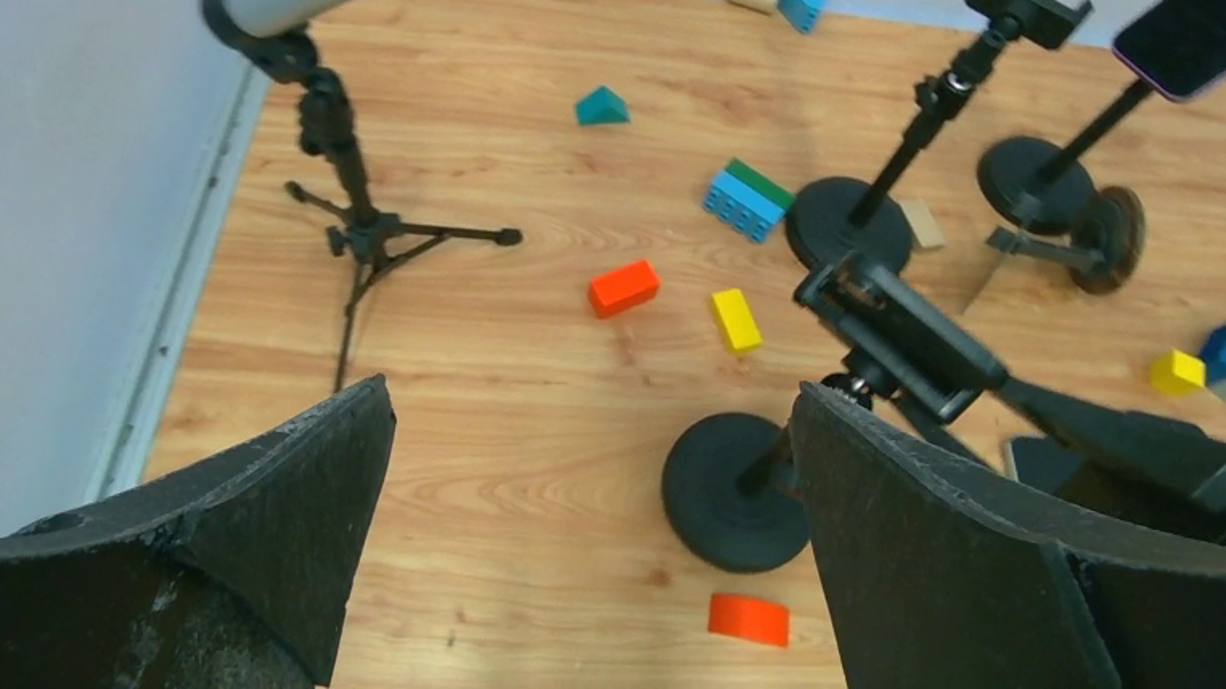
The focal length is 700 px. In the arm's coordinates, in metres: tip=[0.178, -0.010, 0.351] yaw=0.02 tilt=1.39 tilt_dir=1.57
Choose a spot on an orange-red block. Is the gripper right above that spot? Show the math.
Orange-red block: at (625, 288)
Going straight down, the gripper lands at: (539, 591)
Gap right in the image ~ 0.056 m
Gap up in the image ~ 0.215 m
Image right, in the arm's axes = (cos(yaw), sin(yaw)) = (cos(0.02), sin(0.02)) = (1.000, 0.020)
Image up, in the arm's axes = (-sin(yaw), cos(yaw)) = (-0.020, 1.000)
Move = gap right * image right + gap up * image up = 0.056 * (1.000, 0.020) + 0.215 * (-0.020, 1.000) = (0.052, 0.216) m
Goal = tip + move = (0.178, -0.010) + (0.052, 0.216) = (0.230, 0.206) m
Length of the move = sqrt(0.052**2 + 0.216**2) = 0.222 m
Lined up (within 0.02 m)? 0.222 >= 0.02, so no
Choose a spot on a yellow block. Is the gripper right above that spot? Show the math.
Yellow block: at (728, 302)
Going straight down, the gripper lands at: (539, 591)
Gap right in the image ~ 0.140 m
Gap up in the image ~ 0.215 m
Image right, in the arm's axes = (cos(yaw), sin(yaw)) = (cos(0.02), sin(0.02)) = (1.000, 0.020)
Image up, in the arm's axes = (-sin(yaw), cos(yaw)) = (-0.020, 1.000)
Move = gap right * image right + gap up * image up = 0.140 * (1.000, 0.020) + 0.215 * (-0.020, 1.000) = (0.136, 0.218) m
Goal = tip + move = (0.178, -0.010) + (0.136, 0.218) = (0.314, 0.208) m
Length of the move = sqrt(0.136**2 + 0.218**2) = 0.257 m
Lined up (within 0.02 m)? 0.257 >= 0.02, so no
